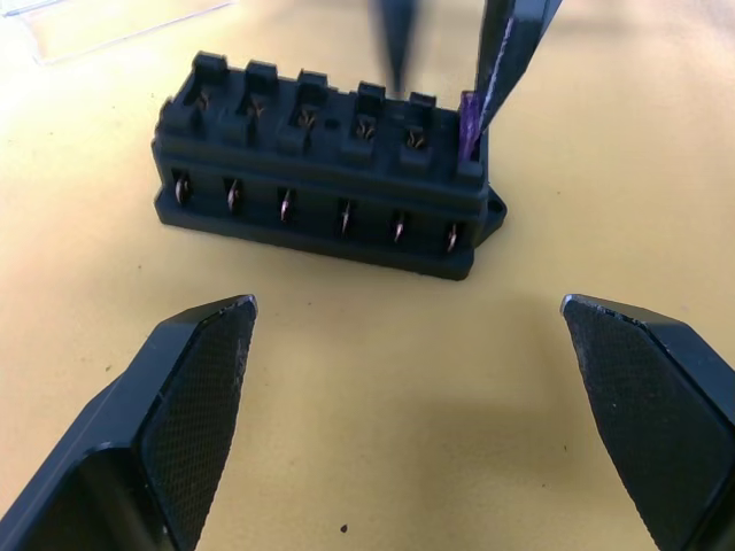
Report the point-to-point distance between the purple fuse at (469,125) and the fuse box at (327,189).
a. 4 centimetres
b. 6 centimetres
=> a. 4 centimetres
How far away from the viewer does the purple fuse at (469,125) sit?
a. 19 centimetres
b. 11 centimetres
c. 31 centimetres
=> b. 11 centimetres
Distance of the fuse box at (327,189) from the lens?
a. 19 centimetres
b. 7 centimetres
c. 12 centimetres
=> c. 12 centimetres
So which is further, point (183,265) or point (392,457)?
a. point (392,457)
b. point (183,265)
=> b. point (183,265)
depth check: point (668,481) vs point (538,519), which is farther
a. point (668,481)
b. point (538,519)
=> b. point (538,519)
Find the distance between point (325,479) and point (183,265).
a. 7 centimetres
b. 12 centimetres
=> a. 7 centimetres
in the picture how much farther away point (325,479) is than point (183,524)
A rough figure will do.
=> 4 centimetres
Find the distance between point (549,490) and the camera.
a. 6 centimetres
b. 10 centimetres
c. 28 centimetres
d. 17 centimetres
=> b. 10 centimetres
